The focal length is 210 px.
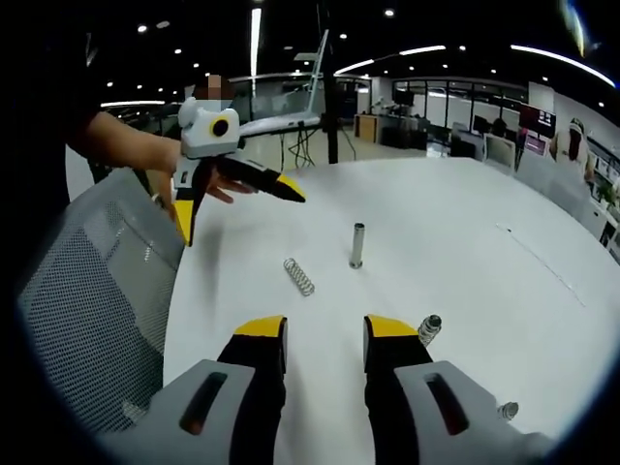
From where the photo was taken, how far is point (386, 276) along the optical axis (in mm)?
231

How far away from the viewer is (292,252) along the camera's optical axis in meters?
0.276

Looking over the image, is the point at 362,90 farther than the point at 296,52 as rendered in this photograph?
Yes

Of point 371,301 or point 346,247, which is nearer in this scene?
point 371,301

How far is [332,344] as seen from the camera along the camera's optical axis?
163 mm

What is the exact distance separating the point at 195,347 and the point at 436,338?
23.6cm

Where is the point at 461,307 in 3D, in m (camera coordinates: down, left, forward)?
(0.088, -0.161, 0.177)

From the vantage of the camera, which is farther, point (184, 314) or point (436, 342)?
point (184, 314)

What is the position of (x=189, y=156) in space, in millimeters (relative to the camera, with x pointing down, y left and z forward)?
(-89, 159, 205)

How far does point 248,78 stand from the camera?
4284 millimetres

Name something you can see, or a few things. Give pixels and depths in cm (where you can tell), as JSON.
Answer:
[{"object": "grey mesh chair", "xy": [87, 291]}, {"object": "sprung pin", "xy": [427, 329], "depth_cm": 11.7}]

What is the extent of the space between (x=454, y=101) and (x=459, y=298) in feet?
20.030

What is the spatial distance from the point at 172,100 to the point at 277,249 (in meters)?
6.450

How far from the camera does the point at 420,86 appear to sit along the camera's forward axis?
4.359m

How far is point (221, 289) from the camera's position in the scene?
0.219m

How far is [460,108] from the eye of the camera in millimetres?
3737

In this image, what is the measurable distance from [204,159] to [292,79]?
5.869 metres

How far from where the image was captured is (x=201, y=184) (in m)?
0.224
